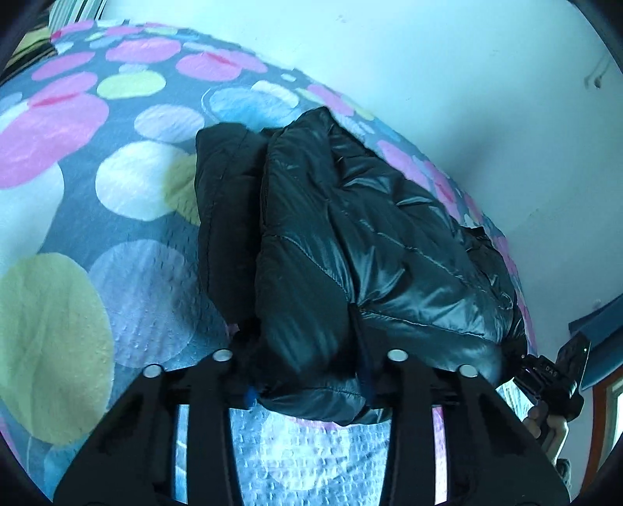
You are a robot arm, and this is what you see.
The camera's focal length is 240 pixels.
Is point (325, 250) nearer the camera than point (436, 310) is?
Yes
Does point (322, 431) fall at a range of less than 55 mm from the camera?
No
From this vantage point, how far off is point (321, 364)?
91 mm
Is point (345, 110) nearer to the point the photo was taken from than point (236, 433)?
No
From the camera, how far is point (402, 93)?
521 mm
